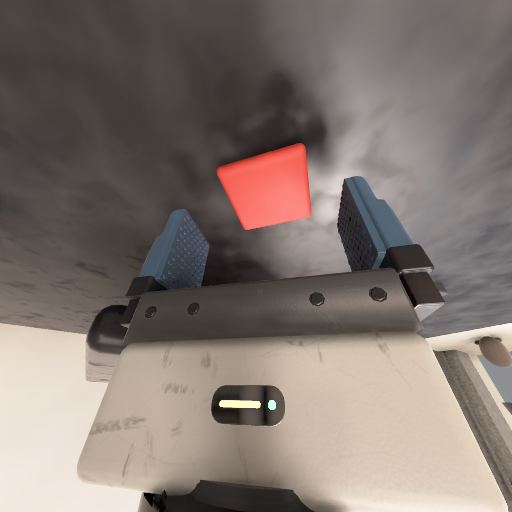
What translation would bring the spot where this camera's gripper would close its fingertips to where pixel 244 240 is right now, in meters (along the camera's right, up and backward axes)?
(-0.017, -0.010, -0.066)

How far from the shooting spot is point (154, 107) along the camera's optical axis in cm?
10.7

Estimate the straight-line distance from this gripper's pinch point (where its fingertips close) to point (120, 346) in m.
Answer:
0.134

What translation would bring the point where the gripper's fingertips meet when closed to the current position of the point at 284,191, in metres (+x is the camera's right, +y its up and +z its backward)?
(0.015, 0.021, -0.010)

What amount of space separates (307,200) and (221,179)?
6.5 centimetres

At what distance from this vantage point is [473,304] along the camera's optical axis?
12.14 inches

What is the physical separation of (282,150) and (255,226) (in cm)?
6.5

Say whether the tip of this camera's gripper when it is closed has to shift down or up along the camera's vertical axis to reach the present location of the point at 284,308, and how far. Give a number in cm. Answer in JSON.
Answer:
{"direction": "down", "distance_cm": 4.2}

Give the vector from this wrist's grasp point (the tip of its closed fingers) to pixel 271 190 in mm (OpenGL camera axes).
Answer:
(6, 21, -10)

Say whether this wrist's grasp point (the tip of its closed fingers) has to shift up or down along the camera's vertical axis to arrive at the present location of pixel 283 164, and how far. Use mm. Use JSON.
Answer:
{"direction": "up", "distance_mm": 33}

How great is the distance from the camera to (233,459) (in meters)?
0.043

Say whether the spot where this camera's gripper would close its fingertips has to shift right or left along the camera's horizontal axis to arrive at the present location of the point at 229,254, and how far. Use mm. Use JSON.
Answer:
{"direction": "left", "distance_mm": 35}

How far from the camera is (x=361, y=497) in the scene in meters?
0.036

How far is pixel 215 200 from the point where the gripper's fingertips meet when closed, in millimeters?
51

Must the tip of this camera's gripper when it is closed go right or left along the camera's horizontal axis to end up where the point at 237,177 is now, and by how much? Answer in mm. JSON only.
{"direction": "left", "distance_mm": 18}

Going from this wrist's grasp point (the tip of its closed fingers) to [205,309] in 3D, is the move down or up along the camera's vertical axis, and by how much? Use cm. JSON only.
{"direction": "down", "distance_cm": 4.5}

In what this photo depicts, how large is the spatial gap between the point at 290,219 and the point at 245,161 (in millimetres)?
59

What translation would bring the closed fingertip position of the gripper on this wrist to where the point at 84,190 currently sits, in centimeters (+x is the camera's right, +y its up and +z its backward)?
(-14.0, 2.6, -2.2)

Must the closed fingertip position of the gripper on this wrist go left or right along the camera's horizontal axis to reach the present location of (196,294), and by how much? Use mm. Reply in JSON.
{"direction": "left", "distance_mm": 28}

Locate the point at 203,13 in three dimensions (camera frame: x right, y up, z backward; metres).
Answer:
(-0.022, 0.101, -0.080)
